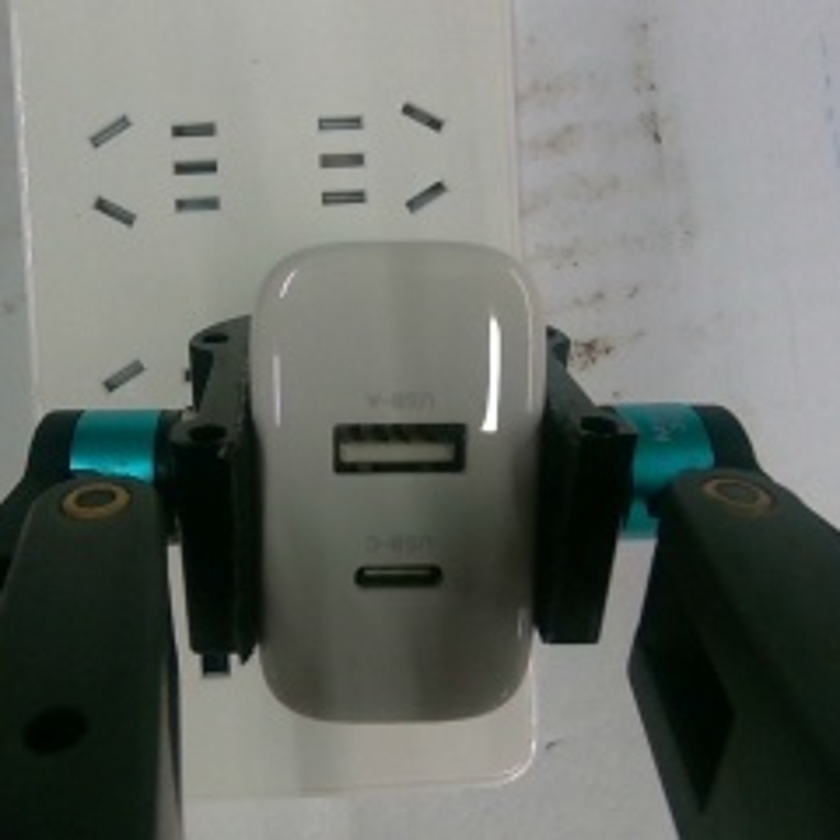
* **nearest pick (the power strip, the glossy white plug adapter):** the glossy white plug adapter
